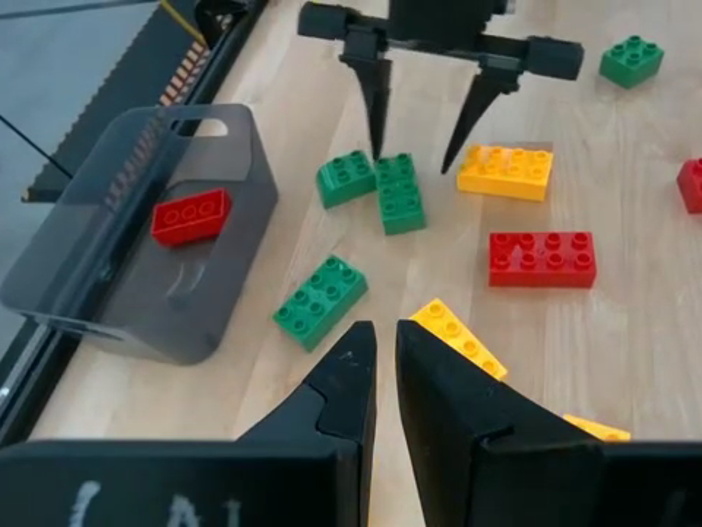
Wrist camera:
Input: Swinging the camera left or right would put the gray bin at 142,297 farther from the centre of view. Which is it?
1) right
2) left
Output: 1
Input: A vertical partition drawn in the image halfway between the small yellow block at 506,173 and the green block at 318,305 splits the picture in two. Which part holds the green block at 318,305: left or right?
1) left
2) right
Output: 1
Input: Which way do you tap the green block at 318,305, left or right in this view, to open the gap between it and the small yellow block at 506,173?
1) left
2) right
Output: 1
